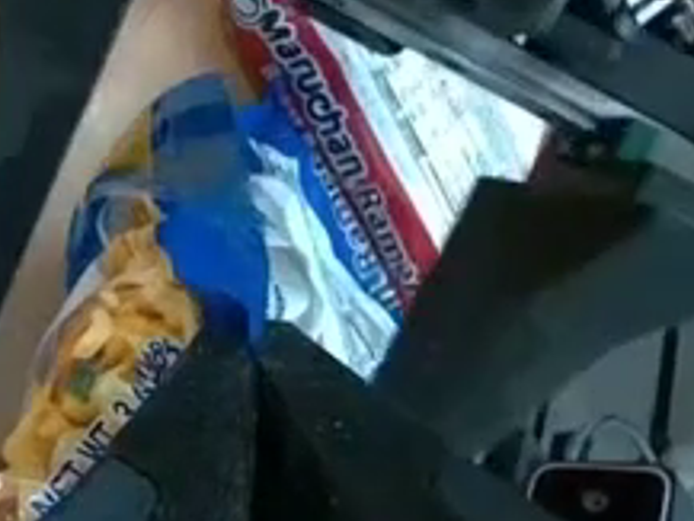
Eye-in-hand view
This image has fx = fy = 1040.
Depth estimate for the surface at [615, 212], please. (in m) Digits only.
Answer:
0.160
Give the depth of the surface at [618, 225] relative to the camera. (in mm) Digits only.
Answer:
159
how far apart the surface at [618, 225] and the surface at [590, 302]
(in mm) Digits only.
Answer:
13
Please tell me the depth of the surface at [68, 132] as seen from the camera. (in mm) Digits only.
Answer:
147
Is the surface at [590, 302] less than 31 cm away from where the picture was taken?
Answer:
yes
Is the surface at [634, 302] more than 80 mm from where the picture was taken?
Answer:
yes
